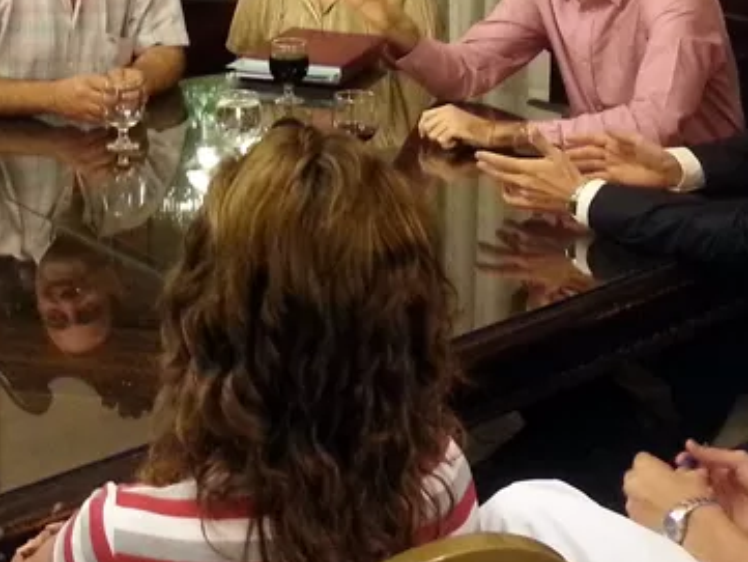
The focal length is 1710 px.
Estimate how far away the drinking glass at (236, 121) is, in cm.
268.9
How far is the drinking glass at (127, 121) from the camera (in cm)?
264.5
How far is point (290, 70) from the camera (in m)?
2.752
